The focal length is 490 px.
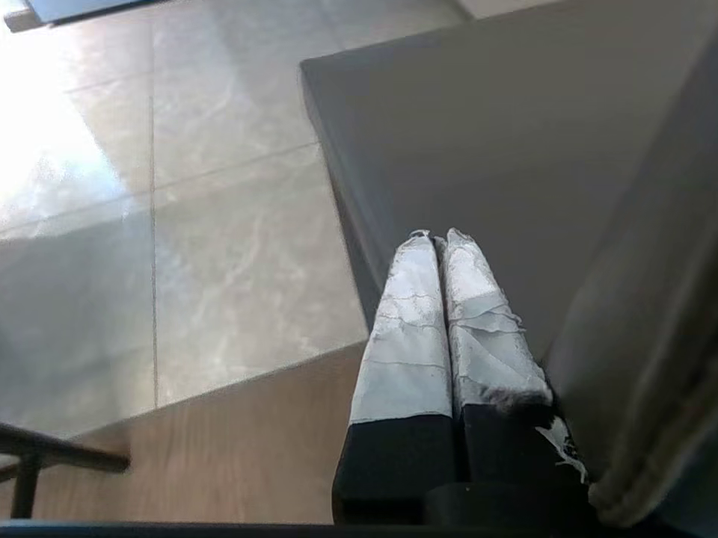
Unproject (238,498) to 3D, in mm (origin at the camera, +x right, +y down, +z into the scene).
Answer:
(-186, 360, 766)

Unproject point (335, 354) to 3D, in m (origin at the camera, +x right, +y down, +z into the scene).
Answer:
(-0.040, 0.156, 0.887)

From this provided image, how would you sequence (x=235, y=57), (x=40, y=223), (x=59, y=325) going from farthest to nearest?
(x=235, y=57), (x=40, y=223), (x=59, y=325)

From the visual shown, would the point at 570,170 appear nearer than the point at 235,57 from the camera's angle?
Yes

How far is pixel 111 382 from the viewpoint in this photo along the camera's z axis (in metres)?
0.931

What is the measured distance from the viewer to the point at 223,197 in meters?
1.193

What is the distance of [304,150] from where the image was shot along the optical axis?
125.5 centimetres

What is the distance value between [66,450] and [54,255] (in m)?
0.614

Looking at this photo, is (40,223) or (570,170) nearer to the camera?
(570,170)

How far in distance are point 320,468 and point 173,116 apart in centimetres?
111.5

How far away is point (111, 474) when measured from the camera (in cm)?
82.7

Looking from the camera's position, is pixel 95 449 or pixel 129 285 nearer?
pixel 95 449

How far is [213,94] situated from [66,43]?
0.763m

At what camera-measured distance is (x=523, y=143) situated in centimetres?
30.0

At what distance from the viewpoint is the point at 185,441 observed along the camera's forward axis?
0.837 m

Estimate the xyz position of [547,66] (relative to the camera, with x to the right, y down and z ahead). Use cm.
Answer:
(14.4, -15.5, 36.0)

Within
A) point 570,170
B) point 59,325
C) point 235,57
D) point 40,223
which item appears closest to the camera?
point 570,170

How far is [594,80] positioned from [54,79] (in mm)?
1845

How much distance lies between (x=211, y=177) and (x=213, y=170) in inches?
0.99

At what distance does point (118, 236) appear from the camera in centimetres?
117.1

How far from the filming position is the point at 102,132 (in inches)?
56.90

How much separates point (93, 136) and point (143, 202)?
37.4 centimetres

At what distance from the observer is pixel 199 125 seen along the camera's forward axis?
54.86 inches
